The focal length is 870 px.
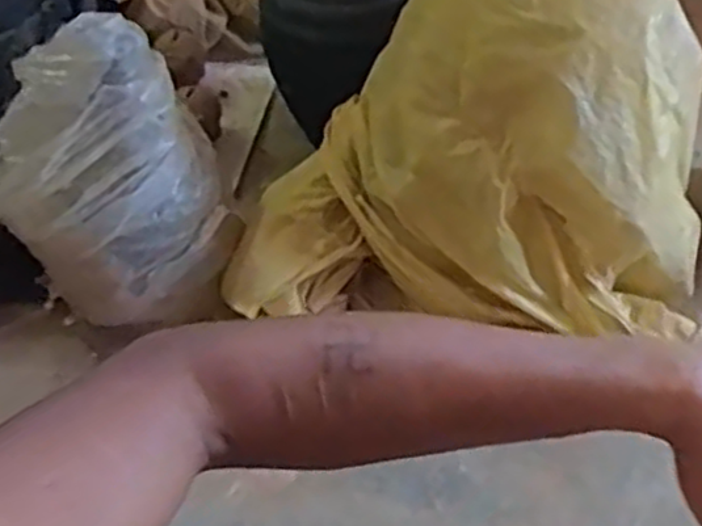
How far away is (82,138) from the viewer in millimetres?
808

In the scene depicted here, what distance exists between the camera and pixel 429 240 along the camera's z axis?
92.6 centimetres

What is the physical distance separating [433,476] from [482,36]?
412 millimetres

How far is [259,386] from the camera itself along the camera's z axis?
395 mm

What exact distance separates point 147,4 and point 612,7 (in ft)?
2.568

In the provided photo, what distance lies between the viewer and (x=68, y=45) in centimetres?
79.0

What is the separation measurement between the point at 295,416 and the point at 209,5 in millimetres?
992

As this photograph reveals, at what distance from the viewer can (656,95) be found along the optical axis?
32.30 inches

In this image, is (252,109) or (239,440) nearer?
(239,440)

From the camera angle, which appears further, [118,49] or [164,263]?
[164,263]

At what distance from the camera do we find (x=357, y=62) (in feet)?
3.669

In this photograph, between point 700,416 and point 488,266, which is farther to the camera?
point 488,266

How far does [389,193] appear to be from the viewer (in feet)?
2.958

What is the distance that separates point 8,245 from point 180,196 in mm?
250

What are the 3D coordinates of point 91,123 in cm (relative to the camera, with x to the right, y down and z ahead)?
(-24.0, -12.8, 80.2)

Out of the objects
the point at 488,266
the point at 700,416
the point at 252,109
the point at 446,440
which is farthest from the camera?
the point at 252,109

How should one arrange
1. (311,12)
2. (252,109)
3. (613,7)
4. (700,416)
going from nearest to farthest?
(700,416)
(613,7)
(311,12)
(252,109)

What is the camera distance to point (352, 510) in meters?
0.818

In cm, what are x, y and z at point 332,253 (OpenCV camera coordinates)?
(-2.0, -1.0, 93.7)

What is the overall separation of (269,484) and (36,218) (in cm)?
35.0

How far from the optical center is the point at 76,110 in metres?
0.793

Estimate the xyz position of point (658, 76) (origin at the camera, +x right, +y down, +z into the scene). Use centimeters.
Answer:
(28.6, -17.4, 81.4)

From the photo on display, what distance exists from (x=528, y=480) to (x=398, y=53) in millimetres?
437
